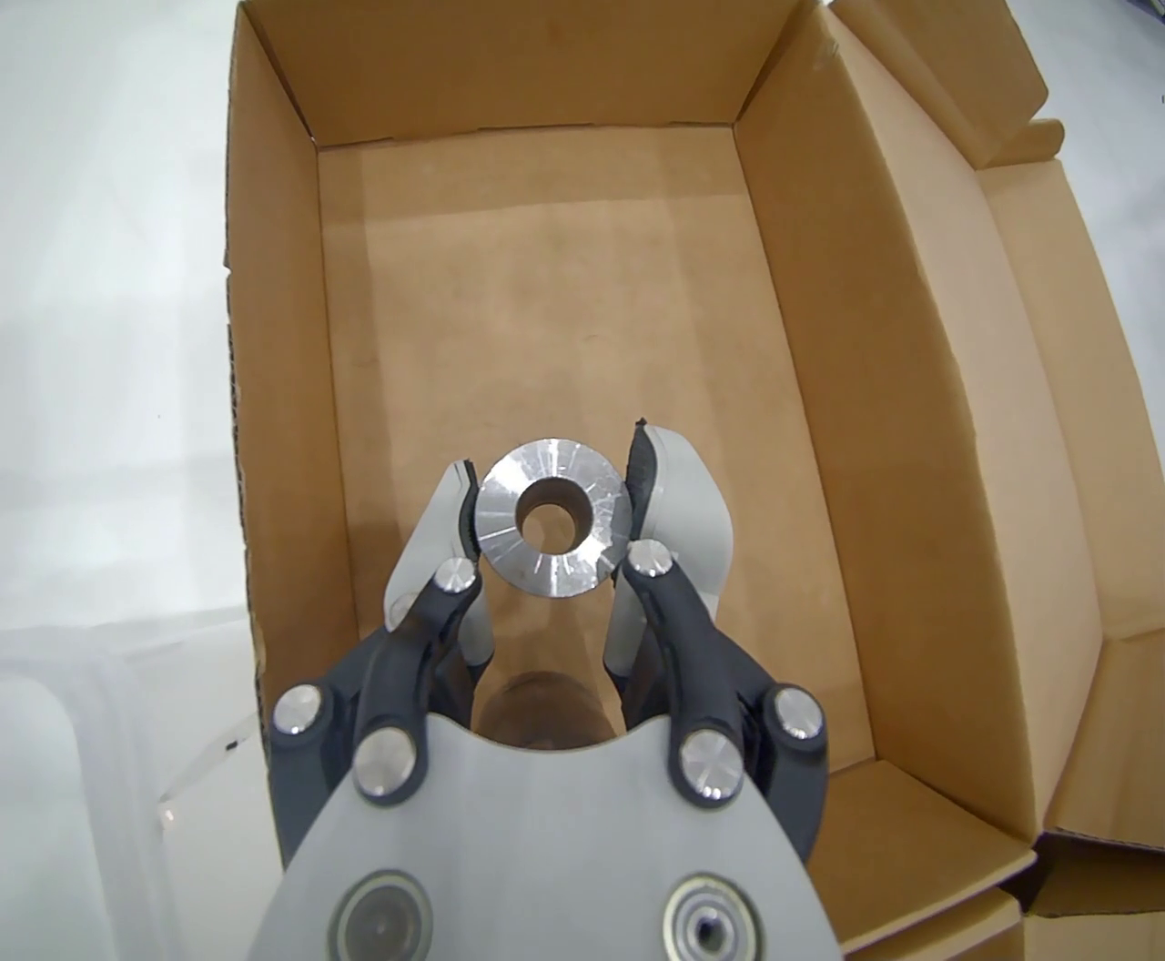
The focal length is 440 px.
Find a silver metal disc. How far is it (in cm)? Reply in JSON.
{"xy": [568, 475], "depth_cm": 11.3}
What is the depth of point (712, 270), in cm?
19.8
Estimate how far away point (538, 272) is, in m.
0.189
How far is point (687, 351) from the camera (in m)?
0.191
